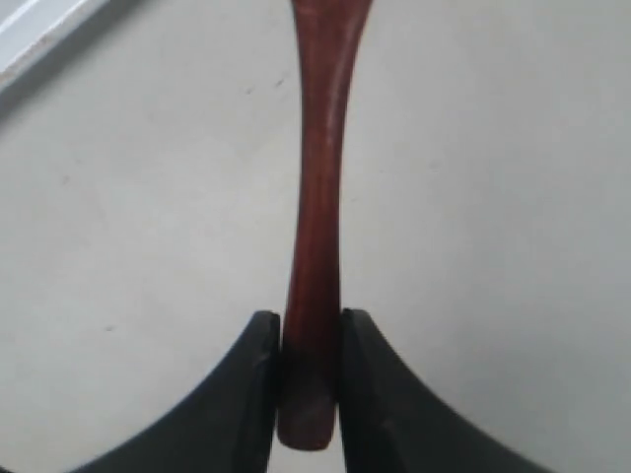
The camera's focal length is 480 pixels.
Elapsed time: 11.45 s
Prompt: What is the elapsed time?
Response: The elapsed time is 11.45 s.

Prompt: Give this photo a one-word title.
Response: Gripped

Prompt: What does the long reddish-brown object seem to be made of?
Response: Dark, smooth wood

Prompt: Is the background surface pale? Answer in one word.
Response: Yes

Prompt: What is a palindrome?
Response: A palindrome is a word or phrase that reads the same forwards and backwards.

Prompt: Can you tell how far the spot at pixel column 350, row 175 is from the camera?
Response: 24.9 cm.

